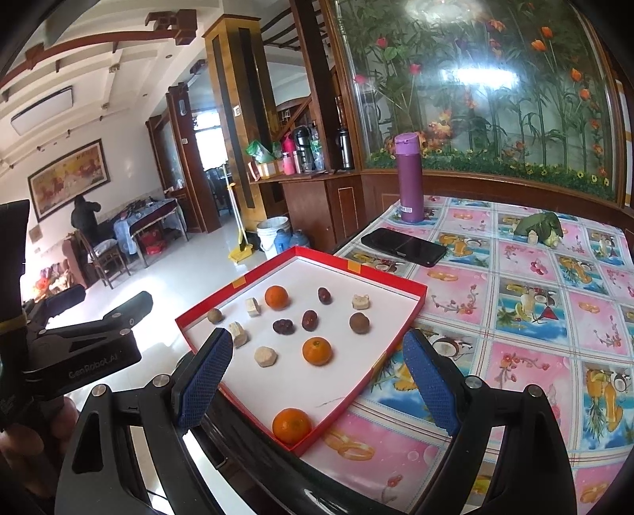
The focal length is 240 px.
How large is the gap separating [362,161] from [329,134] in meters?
0.319

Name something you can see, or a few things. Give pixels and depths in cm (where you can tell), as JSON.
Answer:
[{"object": "black phone", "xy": [404, 247], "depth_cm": 44.7}, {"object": "purple bottle", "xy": [410, 178], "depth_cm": 53.1}, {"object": "patterned tablecloth", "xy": [535, 317]}, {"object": "red-rimmed tray", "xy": [277, 396], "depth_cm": 22.6}, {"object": "green vegetable", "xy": [541, 228]}]

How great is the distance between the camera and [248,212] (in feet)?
7.889

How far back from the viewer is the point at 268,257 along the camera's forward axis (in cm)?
216.9

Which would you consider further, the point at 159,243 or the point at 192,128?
the point at 159,243

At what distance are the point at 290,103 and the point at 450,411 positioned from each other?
5784 millimetres

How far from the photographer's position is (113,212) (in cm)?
340.1

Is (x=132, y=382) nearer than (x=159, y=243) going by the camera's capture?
Yes

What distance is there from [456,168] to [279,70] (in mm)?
4389

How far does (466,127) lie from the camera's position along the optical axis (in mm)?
1019

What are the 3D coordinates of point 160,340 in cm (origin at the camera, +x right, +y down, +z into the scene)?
(-116.8, 57.3, 150.7)

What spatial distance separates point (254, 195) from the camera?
2217 mm

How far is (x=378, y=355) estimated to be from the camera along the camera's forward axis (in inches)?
10.04

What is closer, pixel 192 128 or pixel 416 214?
pixel 416 214

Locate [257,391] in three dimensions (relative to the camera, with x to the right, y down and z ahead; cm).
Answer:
(-6.2, 13.8, 23.3)

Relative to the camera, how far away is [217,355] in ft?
0.311

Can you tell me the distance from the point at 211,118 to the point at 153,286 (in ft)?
11.081

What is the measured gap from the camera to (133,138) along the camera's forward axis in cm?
339.4
